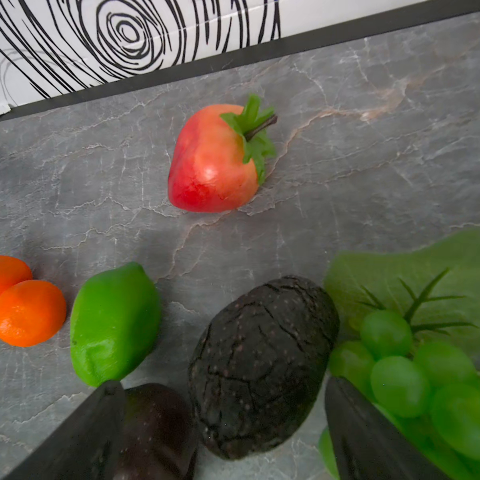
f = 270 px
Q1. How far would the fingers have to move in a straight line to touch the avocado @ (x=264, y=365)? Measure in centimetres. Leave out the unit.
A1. 2

